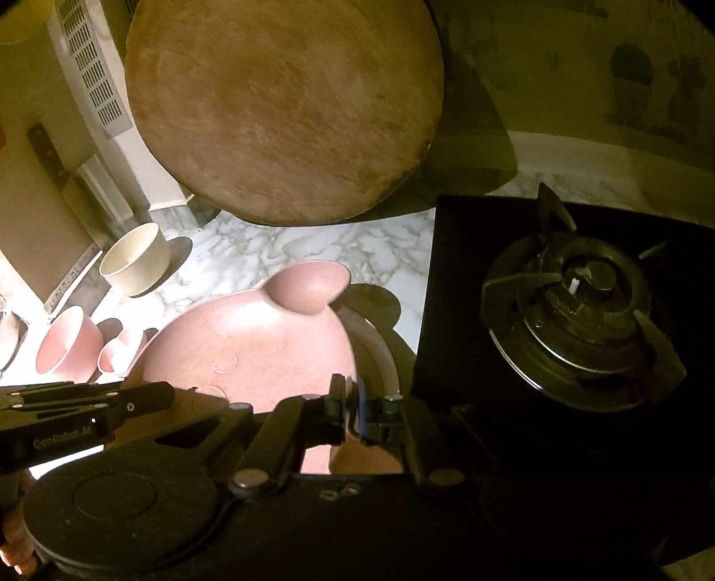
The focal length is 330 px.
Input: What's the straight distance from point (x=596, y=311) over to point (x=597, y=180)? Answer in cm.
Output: 32.0 centimetres
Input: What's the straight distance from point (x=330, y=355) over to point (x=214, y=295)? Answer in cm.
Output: 24.5 centimetres
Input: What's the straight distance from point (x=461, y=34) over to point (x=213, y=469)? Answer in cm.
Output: 47.1 centimetres
